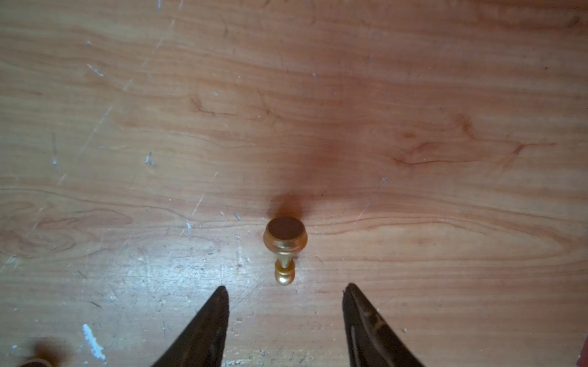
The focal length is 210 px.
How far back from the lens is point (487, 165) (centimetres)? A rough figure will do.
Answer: 14 cm
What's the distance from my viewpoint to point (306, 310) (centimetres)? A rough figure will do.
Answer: 15 cm
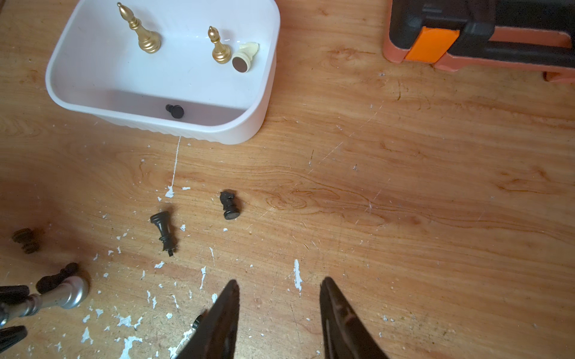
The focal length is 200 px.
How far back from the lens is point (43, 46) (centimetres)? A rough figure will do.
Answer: 32 cm
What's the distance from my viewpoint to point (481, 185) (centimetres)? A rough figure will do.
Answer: 22 cm
